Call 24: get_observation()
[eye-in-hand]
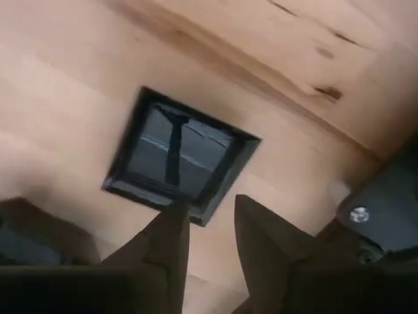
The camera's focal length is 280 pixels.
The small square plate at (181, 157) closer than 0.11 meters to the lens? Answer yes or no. No
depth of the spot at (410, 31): Roughly 0.134 meters
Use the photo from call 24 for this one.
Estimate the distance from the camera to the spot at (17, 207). Roughly 0.148 meters
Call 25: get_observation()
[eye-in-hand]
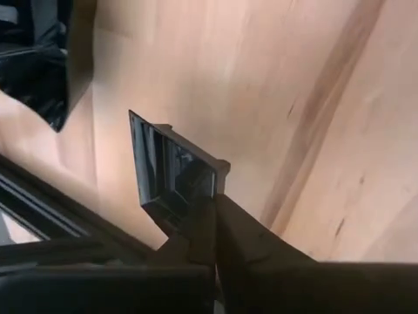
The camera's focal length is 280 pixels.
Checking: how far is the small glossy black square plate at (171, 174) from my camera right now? Roughly 0.129 meters
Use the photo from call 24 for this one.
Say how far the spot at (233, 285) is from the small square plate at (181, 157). Roughly 0.115 meters
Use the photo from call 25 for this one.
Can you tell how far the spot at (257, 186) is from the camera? Roughly 0.159 meters
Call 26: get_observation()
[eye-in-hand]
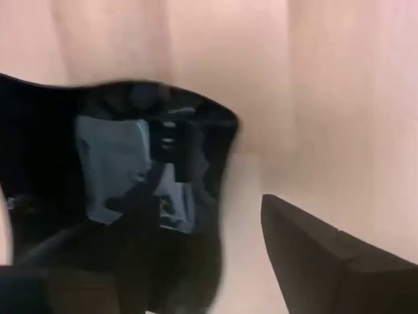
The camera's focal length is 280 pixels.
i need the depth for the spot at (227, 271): Roughly 0.136 meters
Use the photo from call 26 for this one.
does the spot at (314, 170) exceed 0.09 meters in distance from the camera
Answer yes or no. Yes
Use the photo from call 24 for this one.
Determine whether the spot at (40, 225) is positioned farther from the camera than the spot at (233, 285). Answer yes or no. No
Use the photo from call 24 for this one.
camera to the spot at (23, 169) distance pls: Roughly 0.155 meters
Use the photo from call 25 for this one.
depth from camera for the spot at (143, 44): Roughly 0.149 meters
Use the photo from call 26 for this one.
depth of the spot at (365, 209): Roughly 0.117 meters
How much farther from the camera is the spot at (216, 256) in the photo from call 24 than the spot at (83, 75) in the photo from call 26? 0.080 meters
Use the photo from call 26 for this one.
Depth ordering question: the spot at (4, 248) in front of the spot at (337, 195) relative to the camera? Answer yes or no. No
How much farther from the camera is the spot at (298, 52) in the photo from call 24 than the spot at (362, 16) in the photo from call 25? 0.029 meters
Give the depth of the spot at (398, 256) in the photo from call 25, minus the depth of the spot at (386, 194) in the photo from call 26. 0.030 meters
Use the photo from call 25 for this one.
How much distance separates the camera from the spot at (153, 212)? Roughly 0.141 meters
